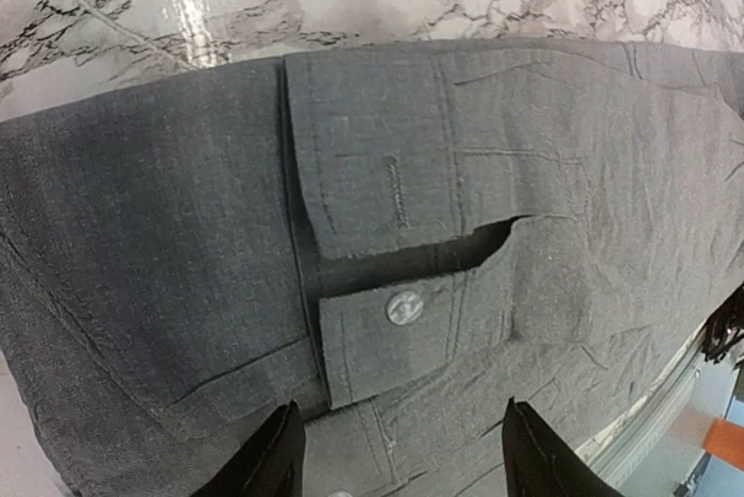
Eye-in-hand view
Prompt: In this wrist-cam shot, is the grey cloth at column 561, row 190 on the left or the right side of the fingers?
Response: Right

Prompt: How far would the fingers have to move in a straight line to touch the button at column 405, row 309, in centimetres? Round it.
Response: 5cm

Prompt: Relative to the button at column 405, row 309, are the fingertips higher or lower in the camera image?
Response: Lower

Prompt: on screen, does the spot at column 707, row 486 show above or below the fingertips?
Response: Below

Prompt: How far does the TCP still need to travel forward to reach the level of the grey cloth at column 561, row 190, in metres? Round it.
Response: 0.09m

